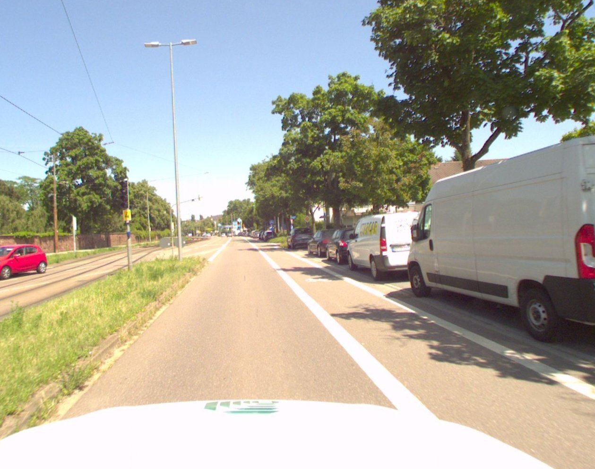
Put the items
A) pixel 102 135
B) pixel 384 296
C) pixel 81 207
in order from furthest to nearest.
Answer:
pixel 102 135 > pixel 81 207 > pixel 384 296

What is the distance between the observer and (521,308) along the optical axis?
6.85m

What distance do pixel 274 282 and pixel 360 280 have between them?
2469mm

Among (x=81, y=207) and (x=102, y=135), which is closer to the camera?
(x=81, y=207)

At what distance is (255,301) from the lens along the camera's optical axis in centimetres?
979

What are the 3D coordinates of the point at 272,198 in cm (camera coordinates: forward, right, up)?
(6126, -367, 475)

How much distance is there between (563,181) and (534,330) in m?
1.98

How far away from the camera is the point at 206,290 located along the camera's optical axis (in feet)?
37.9

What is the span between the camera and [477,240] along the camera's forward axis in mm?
7708

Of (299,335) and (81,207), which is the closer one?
(299,335)

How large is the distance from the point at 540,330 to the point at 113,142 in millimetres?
17193

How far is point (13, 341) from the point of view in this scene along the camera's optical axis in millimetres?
5565

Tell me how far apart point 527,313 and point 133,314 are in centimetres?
579

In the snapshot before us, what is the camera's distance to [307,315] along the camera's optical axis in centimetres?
825

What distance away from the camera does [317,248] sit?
81.9ft

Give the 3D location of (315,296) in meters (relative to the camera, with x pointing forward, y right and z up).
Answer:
(10.46, 0.35, -1.37)

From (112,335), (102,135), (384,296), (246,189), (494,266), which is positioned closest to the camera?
(112,335)

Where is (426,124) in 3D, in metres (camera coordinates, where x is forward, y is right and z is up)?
(14.92, 3.92, 3.39)

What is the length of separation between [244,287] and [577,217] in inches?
315

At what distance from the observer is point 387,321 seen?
760 cm

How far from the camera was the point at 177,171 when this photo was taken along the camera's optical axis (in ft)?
66.2

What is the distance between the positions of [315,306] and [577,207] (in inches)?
184

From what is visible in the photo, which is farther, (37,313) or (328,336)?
(37,313)
